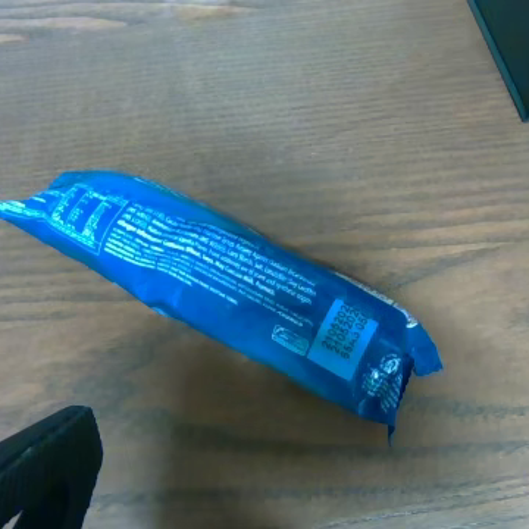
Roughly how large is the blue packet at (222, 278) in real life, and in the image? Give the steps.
True size ≈ 15.5 cm
Endpoints: (48, 188), (409, 375)
Size in pixels = sqrt((409 - 48)^2 + (375 - 188)^2) = 407 px
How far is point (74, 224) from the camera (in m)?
0.18
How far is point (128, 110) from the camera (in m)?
0.25
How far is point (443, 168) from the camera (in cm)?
23.9
